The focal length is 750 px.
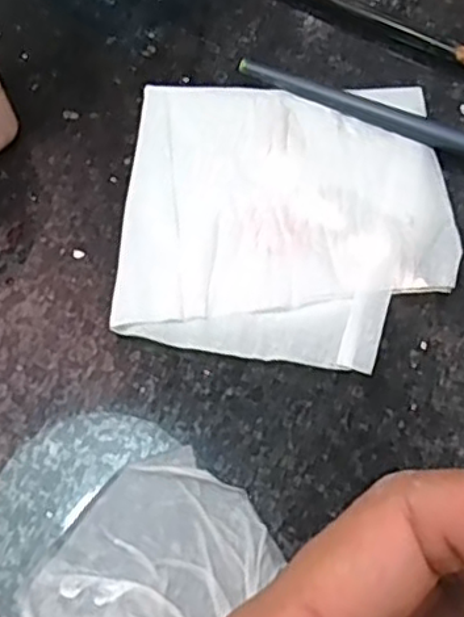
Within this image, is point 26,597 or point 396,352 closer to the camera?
point 26,597

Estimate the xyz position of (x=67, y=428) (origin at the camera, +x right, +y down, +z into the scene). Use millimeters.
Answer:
(-41, 29, 201)

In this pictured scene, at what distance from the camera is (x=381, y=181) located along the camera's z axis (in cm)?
22.3

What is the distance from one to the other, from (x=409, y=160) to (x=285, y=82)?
4.9 centimetres

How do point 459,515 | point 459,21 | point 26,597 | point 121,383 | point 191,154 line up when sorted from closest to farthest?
point 459,515
point 26,597
point 121,383
point 191,154
point 459,21

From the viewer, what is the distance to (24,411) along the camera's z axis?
7.99 inches

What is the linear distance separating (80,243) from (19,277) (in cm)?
1.9

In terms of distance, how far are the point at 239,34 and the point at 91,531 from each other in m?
0.165

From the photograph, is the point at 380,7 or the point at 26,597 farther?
the point at 380,7

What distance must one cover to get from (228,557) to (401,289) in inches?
3.10

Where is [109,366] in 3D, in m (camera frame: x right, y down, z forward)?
(-0.032, 0.014, 0.207)

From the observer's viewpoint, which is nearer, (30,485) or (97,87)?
(30,485)

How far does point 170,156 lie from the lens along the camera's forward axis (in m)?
0.226

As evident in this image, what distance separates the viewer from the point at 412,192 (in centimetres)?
22.0

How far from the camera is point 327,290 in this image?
20.5cm

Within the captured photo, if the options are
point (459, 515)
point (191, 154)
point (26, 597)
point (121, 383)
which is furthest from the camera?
point (191, 154)

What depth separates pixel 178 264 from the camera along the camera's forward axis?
212 millimetres

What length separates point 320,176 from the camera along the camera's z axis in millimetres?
224

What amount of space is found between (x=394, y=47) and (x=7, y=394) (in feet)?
0.553

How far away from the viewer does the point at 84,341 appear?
0.689 feet

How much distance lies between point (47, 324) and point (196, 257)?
0.145 feet

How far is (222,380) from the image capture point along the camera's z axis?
205 mm

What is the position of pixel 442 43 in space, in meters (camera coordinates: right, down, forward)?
(0.072, -0.091, 0.243)
